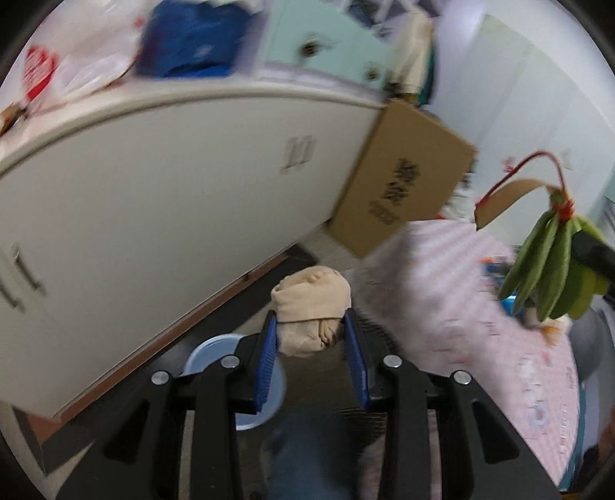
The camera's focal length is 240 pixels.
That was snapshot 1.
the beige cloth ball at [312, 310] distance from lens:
116 mm
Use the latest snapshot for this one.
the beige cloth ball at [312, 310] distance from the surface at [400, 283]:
161 mm
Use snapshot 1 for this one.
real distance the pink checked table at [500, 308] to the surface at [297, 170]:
682 mm
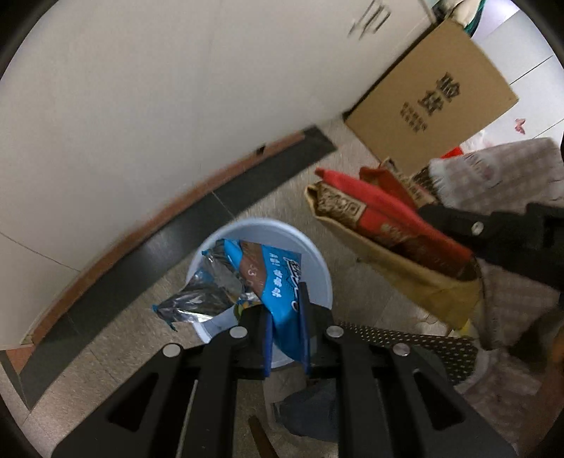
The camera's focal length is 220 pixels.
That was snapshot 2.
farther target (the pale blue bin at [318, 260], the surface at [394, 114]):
the surface at [394, 114]
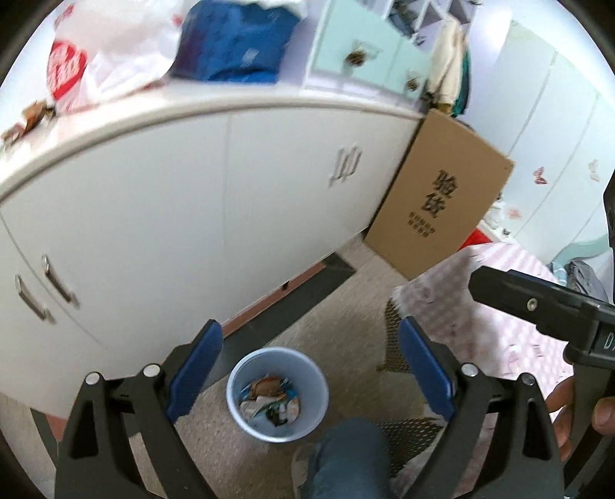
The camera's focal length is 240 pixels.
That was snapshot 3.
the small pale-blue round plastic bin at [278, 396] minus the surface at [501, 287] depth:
549 mm
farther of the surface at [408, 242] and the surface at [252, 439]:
the surface at [408, 242]
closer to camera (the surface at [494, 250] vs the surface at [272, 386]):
the surface at [494, 250]
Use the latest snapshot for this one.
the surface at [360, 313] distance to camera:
1028 mm
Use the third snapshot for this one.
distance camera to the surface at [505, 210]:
1215 mm
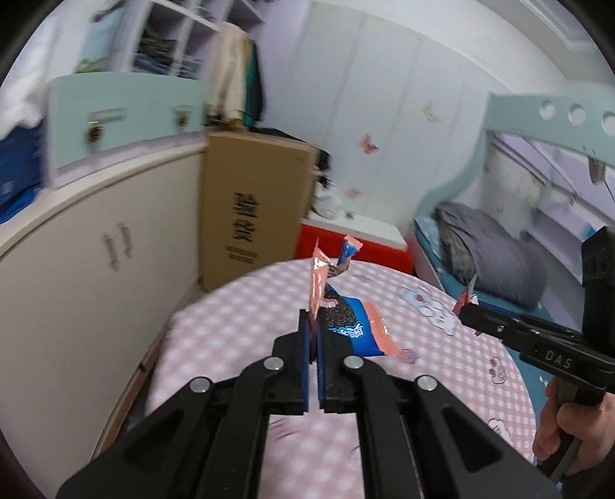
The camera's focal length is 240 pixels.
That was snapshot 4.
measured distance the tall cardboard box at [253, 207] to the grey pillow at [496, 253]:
1292 mm
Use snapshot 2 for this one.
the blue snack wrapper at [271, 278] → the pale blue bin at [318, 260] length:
293 mm
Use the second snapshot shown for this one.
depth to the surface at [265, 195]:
700 mm
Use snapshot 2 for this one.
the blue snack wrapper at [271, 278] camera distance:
104 mm
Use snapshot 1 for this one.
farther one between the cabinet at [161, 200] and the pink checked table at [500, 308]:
the cabinet
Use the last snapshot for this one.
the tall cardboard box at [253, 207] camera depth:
954 mm
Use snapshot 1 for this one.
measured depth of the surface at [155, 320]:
609 mm
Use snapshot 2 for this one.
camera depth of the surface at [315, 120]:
792 mm
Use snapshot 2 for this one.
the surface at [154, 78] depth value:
180 mm
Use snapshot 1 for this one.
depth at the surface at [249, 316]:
899 mm
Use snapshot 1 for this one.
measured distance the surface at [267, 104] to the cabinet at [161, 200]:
308 mm
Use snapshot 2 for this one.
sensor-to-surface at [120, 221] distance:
383 mm
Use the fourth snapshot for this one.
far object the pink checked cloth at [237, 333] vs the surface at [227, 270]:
the surface at [227, 270]
